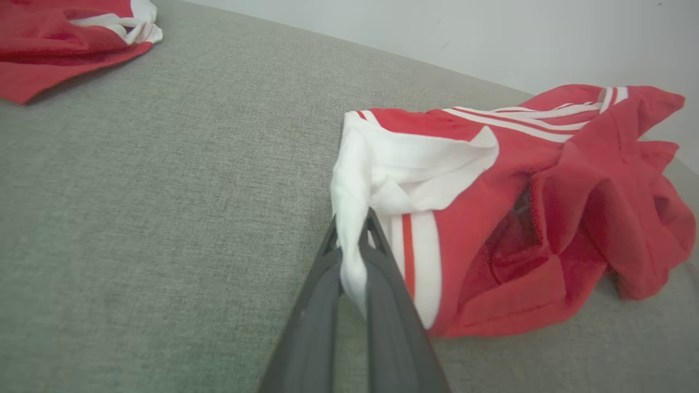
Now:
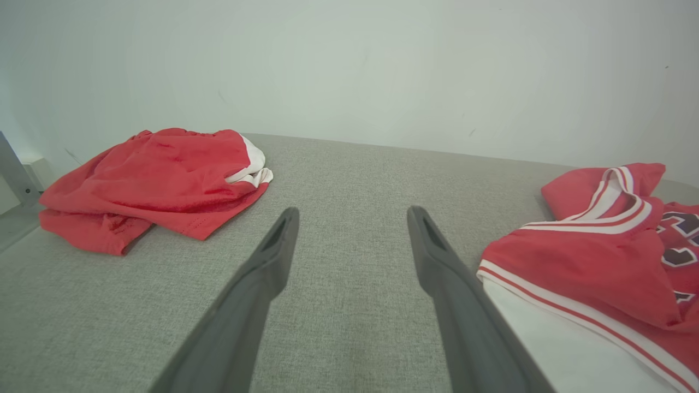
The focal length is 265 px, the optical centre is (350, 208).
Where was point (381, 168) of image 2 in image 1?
[325, 53]
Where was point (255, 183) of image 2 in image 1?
[128, 38]
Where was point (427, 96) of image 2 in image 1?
out of view
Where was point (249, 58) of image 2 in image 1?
out of view
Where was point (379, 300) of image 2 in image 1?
[282, 204]
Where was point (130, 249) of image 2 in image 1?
out of view
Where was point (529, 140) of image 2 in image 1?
[502, 65]
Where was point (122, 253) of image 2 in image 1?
out of view
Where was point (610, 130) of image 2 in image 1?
[584, 68]
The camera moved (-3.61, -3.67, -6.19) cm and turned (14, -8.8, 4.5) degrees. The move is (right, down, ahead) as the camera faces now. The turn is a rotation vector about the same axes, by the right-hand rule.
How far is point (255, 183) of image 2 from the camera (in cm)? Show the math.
Match in image 1: (128, 38)
Lens distortion: too large to triangulate
Depth ≈ 30.0 cm
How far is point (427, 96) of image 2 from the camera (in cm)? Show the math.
Match in image 1: out of view, so can't triangulate
Depth ≈ 59.1 cm
